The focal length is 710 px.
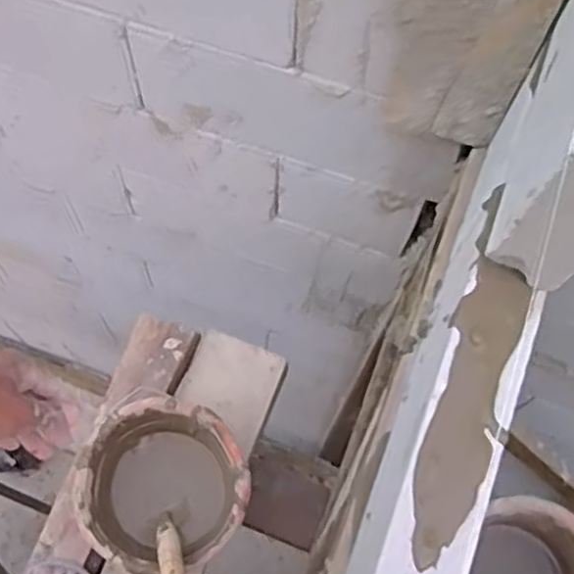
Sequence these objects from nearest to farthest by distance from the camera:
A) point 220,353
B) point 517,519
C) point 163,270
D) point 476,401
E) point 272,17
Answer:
point 476,401, point 272,17, point 517,519, point 220,353, point 163,270

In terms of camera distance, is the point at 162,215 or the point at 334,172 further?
the point at 162,215

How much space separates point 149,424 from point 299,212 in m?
0.510

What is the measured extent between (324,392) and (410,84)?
1.603 m

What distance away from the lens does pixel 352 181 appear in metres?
1.216

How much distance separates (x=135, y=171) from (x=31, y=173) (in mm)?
339

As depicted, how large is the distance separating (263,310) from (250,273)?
0.676 feet

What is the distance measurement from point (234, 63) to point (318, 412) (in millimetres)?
1705

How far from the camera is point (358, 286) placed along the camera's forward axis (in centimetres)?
152.6

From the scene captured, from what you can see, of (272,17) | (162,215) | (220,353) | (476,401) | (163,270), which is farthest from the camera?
(163,270)

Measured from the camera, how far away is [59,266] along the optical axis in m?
2.188

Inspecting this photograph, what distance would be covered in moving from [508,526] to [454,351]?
63.2cm

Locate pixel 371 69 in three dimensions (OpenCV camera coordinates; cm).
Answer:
(10.9, -28.1, 97.9)

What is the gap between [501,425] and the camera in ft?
2.121

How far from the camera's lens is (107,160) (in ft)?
4.706

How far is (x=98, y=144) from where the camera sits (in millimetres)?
1392

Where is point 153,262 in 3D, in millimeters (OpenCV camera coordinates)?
(-340, -60, 1805)

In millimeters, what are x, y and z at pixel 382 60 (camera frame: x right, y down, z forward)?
(120, -286, 957)

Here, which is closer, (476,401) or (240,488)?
(476,401)

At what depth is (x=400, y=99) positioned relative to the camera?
3.260 ft

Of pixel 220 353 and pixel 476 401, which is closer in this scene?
pixel 476 401

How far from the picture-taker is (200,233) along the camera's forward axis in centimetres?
158.2

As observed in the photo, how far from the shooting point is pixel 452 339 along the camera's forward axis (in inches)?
26.65
